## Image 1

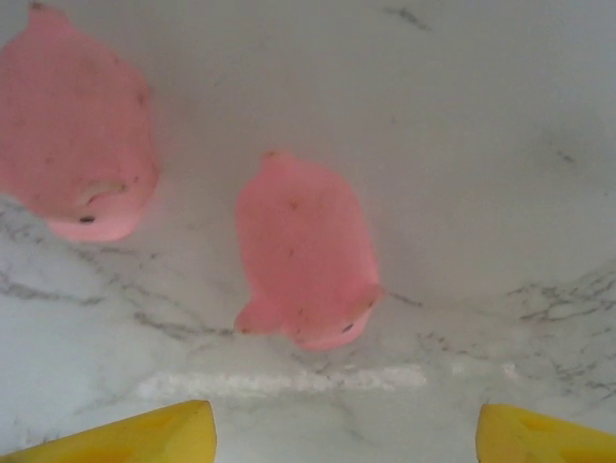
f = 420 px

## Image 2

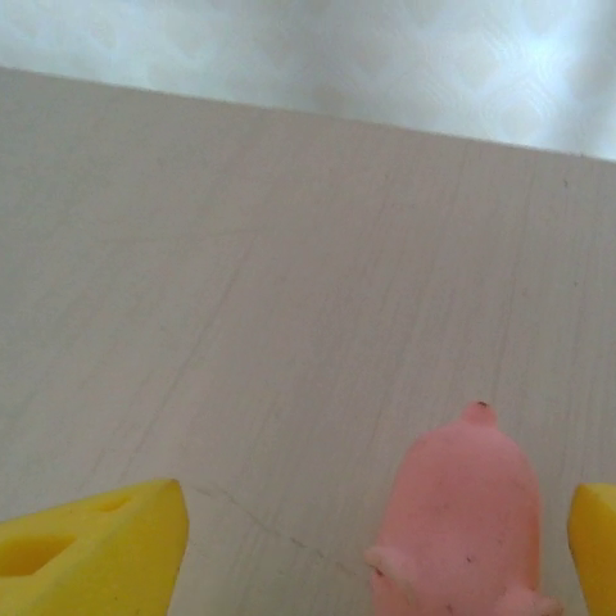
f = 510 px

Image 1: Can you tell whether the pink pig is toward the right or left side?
left
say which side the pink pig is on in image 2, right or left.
right
